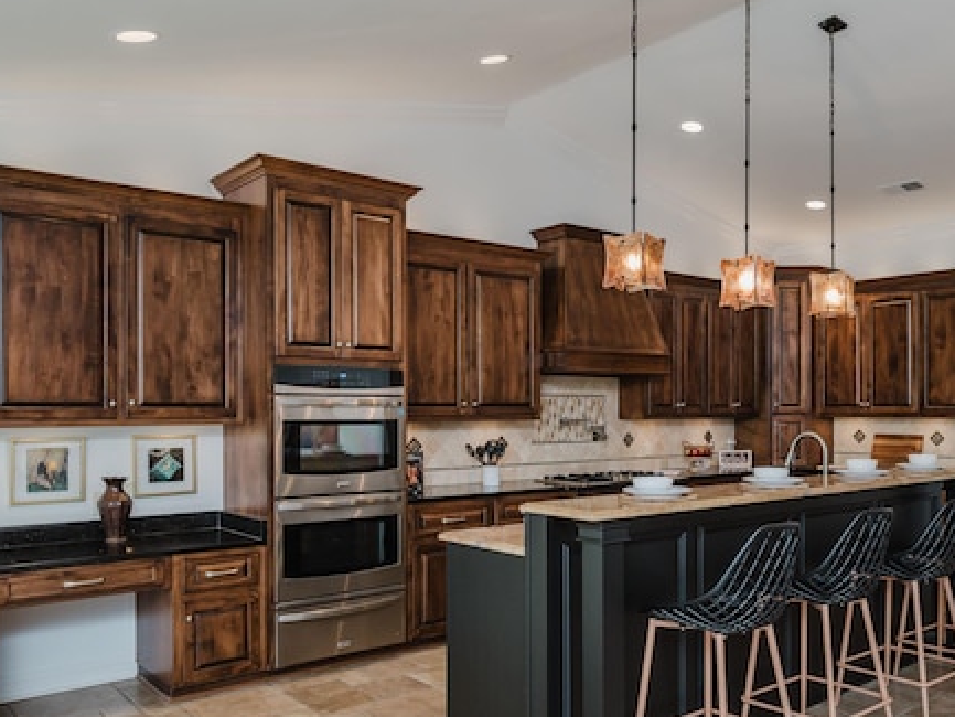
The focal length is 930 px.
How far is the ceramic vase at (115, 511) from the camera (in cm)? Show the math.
Edges: (115, 476), (115, 547)
Actual size ≈ 35.4 cm
Size in the image = 547 - 476 = 71 px
Depth = focal length * actual size / size in the image = 930 * 35.4 / 71 = 463.7 cm
